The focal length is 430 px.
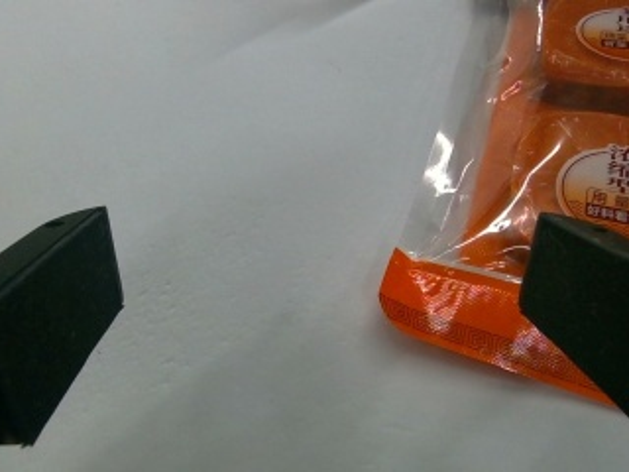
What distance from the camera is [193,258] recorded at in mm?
153

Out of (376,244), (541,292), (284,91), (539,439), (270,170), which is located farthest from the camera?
(284,91)

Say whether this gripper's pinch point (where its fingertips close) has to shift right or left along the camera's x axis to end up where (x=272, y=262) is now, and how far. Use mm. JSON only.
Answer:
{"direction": "left", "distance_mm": 19}

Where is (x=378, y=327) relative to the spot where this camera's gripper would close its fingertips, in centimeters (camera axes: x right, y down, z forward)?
(1.7, 2.7, 2.6)

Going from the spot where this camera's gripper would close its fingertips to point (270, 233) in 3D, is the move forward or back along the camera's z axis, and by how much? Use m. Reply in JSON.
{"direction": "forward", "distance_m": 0.046}

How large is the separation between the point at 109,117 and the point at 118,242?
72mm

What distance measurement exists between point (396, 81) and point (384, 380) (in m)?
0.133

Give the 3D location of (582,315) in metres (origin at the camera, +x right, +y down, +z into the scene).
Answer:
(0.049, 0.015, 0.081)

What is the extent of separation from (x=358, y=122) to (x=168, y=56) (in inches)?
4.30

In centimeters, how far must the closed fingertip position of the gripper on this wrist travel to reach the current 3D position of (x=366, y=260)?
4.1

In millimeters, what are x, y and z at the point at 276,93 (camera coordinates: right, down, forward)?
(-18, -66, 197)

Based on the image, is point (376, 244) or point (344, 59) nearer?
point (376, 244)

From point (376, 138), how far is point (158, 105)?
103mm

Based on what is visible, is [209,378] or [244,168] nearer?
[209,378]

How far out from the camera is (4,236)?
16.2 centimetres

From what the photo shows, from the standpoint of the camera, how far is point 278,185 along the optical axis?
169 mm

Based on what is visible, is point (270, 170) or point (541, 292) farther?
point (270, 170)

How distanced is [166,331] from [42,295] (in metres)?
0.076

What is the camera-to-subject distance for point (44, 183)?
0.176m

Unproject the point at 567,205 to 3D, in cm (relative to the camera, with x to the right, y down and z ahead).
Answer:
(7.6, -0.9, 13.3)

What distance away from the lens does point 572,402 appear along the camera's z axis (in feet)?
0.408

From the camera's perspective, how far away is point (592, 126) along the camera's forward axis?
0.144m

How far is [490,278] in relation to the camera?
0.423 feet

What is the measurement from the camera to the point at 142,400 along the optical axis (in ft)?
0.421

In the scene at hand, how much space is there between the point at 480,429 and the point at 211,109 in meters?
0.163

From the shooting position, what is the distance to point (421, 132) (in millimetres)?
180

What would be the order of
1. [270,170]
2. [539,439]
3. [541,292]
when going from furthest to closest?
[270,170]
[539,439]
[541,292]
